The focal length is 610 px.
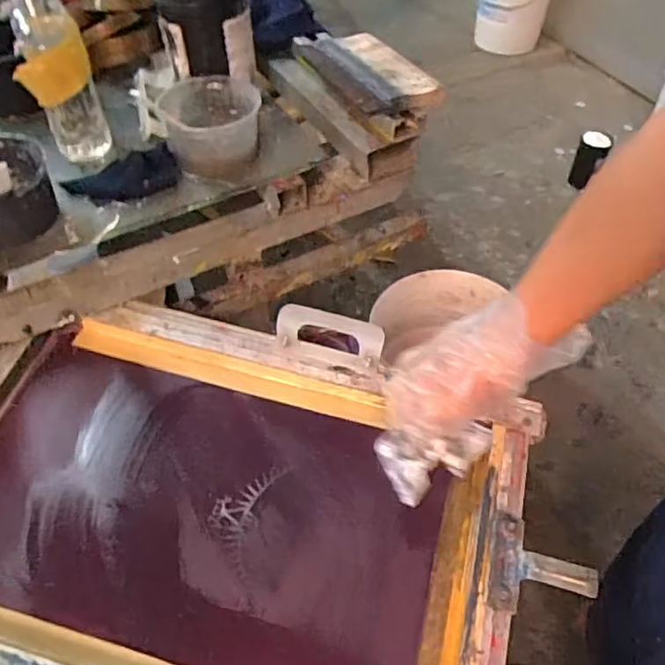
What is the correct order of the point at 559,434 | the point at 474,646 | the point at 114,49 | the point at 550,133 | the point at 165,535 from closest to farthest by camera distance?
1. the point at 474,646
2. the point at 165,535
3. the point at 114,49
4. the point at 559,434
5. the point at 550,133

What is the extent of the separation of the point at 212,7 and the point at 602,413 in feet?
3.854

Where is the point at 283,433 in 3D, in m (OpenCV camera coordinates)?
(-0.052, 0.106, 0.642)

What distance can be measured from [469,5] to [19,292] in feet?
8.254

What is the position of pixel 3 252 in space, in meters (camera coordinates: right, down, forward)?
(-0.335, -0.081, 0.620)

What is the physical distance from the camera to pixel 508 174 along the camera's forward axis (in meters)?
1.967

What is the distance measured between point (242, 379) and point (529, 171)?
63.97 inches

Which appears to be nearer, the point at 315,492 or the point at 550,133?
the point at 315,492

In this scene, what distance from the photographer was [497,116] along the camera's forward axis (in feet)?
7.053

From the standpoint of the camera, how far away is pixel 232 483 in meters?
0.606

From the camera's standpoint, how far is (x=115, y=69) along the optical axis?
2.659 feet

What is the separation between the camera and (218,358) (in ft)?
2.201

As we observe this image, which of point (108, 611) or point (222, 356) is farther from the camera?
point (222, 356)

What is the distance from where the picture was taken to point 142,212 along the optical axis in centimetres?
66.4

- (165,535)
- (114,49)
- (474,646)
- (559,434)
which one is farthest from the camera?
(559,434)

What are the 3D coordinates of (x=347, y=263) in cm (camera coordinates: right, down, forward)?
(1.9, -8.9, 78.3)

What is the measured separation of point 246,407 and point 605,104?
6.820 ft

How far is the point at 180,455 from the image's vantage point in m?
0.616

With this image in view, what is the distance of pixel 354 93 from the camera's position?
0.712 meters

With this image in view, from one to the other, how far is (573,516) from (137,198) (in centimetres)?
106.9

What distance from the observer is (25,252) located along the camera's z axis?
0.630 m

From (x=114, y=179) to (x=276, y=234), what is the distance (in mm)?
192

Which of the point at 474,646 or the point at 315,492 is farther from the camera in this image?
the point at 315,492
